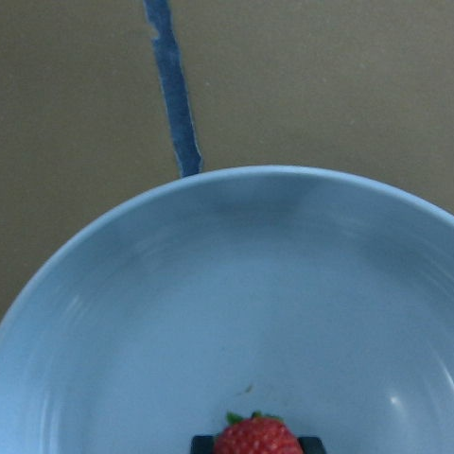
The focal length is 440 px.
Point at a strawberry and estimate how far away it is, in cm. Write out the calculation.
Location: (259, 434)
Edge pixels: (220, 433), (291, 433)
Apparent size = 291 − 220 = 71 px
Physical size ≈ 2.3 cm
Distance = focal length × physical size ÷ apparent size = 440 × 2.3 ÷ 71 = 14.3 cm
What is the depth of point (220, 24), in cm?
16.2
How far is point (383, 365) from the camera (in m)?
0.150
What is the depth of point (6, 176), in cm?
16.8
